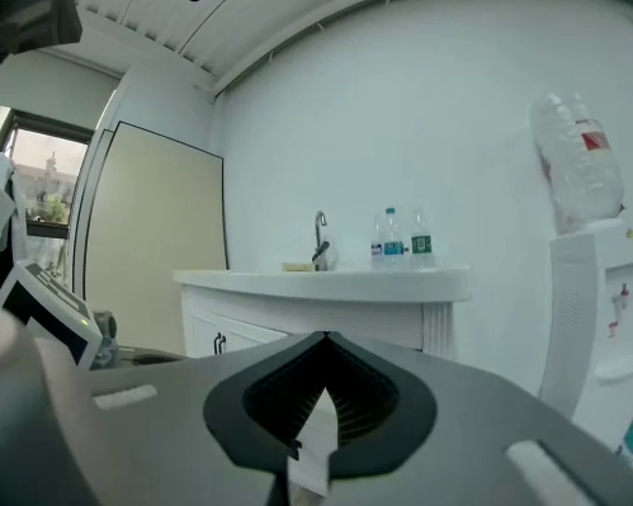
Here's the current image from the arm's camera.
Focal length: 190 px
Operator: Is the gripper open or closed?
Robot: I can't tell for sure whether the gripper is open or closed from this view.
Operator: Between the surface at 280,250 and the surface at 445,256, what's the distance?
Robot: roughly 0.804 meters
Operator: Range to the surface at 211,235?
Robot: roughly 1.314 meters
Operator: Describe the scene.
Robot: A fisheye view shows a white-walled room with a counter that holds a faucet and some plastic bottles. A water dispenser with a large clear jug stands on the right, and a window is on the left. A grey surface and dark gripper parts fill the foreground.
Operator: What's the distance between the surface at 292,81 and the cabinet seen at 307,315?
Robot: roughly 1.553 meters
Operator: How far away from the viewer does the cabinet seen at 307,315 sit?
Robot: roughly 0.399 meters
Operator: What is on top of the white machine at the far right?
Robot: A large clear water jug
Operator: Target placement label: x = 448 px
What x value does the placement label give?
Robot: The label gives an x value of 448 px.
